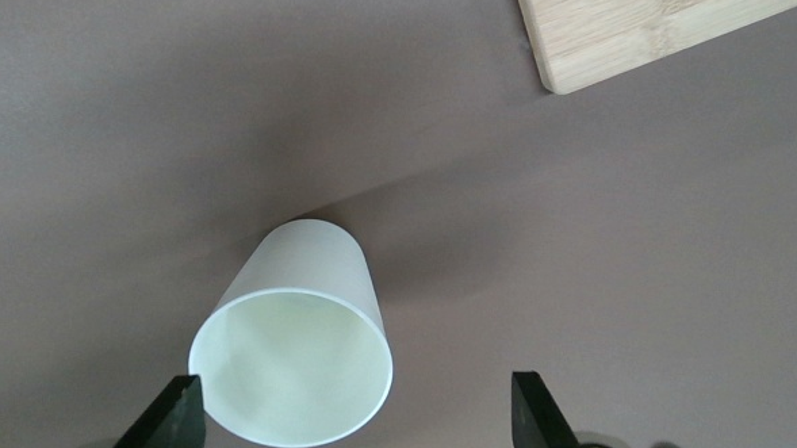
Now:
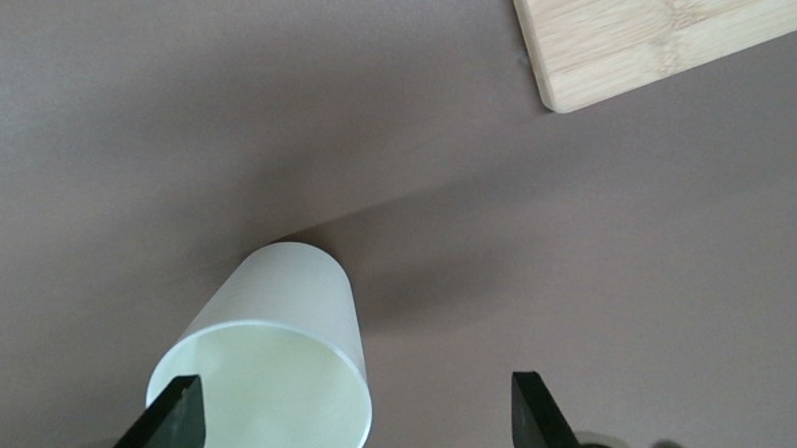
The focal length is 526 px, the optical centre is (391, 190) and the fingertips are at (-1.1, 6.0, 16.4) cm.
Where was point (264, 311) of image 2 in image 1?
[288, 282]
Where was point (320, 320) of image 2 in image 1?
[344, 287]
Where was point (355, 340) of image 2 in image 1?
[374, 306]
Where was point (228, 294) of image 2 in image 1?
[252, 269]
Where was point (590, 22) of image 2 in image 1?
[587, 9]
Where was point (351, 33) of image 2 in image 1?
[362, 21]
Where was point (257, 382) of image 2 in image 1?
[283, 348]
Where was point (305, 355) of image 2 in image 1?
[324, 323]
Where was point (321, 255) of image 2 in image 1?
[337, 230]
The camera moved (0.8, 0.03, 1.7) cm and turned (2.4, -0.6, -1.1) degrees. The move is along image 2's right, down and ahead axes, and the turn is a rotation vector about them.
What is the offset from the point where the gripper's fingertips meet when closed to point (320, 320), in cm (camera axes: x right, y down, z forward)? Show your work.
Same point in image 1: (344, 287)
Lens distortion: small
Corrected for the turn = (344, 287) rotated by (-2.4, 0.6, 1.1) degrees = (347, 309)
Shift in x = 347 - 320 = 27 px
Pixels from centre = 347 - 391 = -44 px
Depth = (focal length * move right - pixels from centre * move ahead) / shift = (526 * 0.8 - (-44) * 1.7) / 27 = (420.8 - (-74.8)) / 27 = 495.6 / 27 = 18.4 cm
Right of the camera = (x - centre x) * depth / focal length = (320 - 391) * 18.4 / 526 = -2.5 cm
Down from the camera = (y - centre y) * depth / focal length = (320 - 190) * 18.4 / 526 = 4.5 cm
Offset = (right, down, depth) - fingertips = (-2.5, 4.5, 18.4) - (-1.1, 6.0, 16.4) = (-1.4, -1.5, 2.0) cm
Would closing now pinch that exact spot? no
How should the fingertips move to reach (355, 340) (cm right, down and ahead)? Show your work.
Same point in image 1: (374, 306)
Lens distortion: small
Corrected for the turn = (374, 306) rotated by (-2.4, 0.6, 1.1) degrees = (377, 329)
Shift in x = 377 - 355 = 22 px
Pixels from centre = 377 - 391 = -14 px
Depth = (focal length * move right - pixels from centre * move ahead) / shift = (526 * 0.8 - (-14) * 1.7) / 22 = (420.8 - (-23.8)) / 22 = 444.6 / 22 = 20.2 cm
Right of the camera = (x - centre x) * depth / focal length = (355 - 391) * 20.2 / 526 = -1.4 cm
Down from the camera = (y - centre y) * depth / focal length = (340 - 190) * 20.2 / 526 = 5.8 cm
Offset = (right, down, depth) - fingertips = (-1.4, 5.8, 20.2) - (-1.1, 6.0, 16.4) = (-0.3, -0.2, 3.8) cm
Would closing now pinch that exact spot? no
